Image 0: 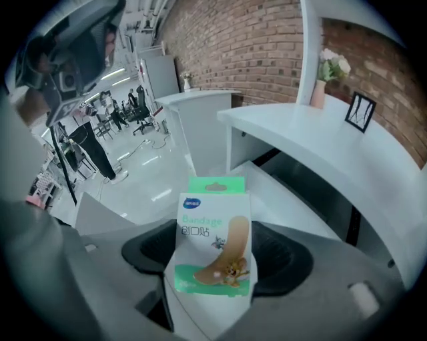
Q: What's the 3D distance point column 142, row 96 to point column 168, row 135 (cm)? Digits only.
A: 138
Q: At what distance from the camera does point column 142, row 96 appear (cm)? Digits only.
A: 188
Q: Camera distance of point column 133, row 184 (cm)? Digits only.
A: 107
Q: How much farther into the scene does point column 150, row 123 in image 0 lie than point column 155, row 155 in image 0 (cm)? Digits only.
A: 95
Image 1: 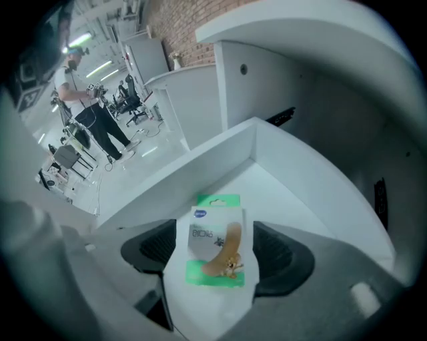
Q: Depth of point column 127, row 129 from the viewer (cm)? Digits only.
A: 183
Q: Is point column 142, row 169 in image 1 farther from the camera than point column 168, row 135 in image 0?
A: no
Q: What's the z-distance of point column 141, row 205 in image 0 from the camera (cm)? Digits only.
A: 87
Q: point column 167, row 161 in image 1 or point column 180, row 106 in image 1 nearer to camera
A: point column 180, row 106 in image 1
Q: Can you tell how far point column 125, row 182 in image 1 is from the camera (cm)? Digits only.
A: 99
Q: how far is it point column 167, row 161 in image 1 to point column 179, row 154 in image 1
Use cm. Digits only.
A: 15
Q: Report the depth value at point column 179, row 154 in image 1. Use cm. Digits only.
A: 113
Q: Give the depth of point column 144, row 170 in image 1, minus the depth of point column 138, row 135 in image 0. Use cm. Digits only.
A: -106
